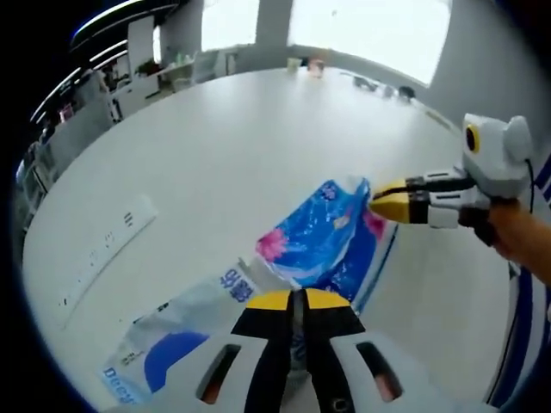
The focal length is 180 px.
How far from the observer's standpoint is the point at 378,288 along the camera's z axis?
157mm

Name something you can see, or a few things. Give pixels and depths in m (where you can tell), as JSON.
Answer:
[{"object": "white power strip", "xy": [103, 249]}, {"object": "white table", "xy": [258, 146], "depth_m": 0.275}]

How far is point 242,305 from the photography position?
120mm

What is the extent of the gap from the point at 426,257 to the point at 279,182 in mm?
214

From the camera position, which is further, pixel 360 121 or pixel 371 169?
pixel 360 121

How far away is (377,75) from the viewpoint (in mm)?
1332

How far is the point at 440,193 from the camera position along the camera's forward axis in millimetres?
134

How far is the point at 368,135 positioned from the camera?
34.9 centimetres

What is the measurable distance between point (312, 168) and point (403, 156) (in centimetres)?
22.2

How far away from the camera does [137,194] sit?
196 mm

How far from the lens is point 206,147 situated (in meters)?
0.268

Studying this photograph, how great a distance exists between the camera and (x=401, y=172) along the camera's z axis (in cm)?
28.0

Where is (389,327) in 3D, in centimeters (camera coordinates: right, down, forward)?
(9.3, 11.0, 13.1)

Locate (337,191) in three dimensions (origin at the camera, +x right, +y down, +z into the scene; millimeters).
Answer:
(52, -24, 208)

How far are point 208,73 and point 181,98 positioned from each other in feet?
6.551

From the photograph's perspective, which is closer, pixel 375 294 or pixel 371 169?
pixel 375 294

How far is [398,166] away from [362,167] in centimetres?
8.8
